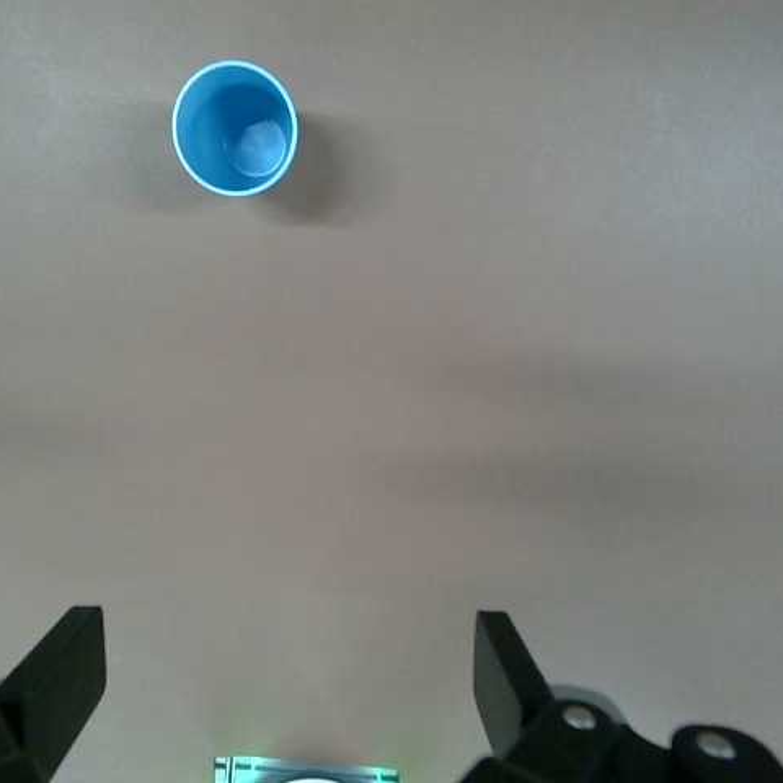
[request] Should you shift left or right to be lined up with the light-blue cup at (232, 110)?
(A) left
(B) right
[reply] (A) left
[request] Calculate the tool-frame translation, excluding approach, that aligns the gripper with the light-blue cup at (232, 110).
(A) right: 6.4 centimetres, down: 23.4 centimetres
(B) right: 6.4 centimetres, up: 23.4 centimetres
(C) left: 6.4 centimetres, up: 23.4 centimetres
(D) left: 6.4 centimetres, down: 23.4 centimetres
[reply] (C) left: 6.4 centimetres, up: 23.4 centimetres
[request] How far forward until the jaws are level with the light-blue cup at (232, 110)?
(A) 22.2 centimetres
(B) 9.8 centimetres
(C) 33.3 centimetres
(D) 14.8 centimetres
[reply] (C) 33.3 centimetres
